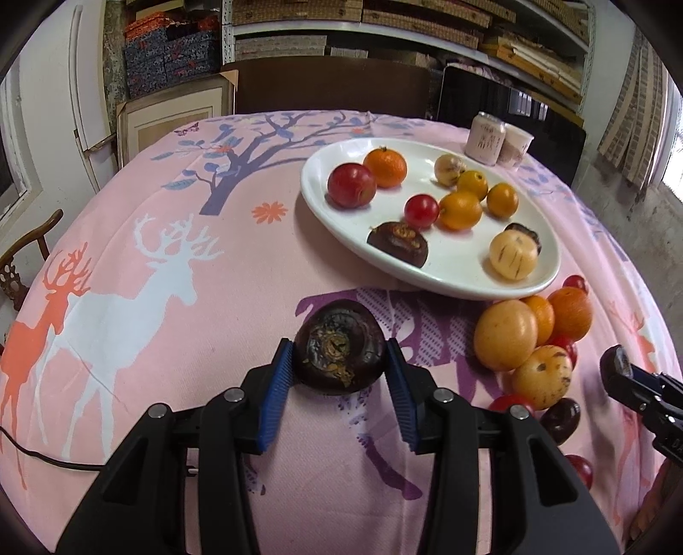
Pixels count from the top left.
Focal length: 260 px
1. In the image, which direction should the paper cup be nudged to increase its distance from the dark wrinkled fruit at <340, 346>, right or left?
right
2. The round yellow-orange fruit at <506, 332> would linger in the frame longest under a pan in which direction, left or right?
right
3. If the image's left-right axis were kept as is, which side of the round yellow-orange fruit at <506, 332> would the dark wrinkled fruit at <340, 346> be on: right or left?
left
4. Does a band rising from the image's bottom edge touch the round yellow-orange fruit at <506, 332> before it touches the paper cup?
yes
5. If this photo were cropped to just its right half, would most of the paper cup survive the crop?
yes
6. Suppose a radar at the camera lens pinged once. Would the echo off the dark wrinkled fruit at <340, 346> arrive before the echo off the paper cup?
yes
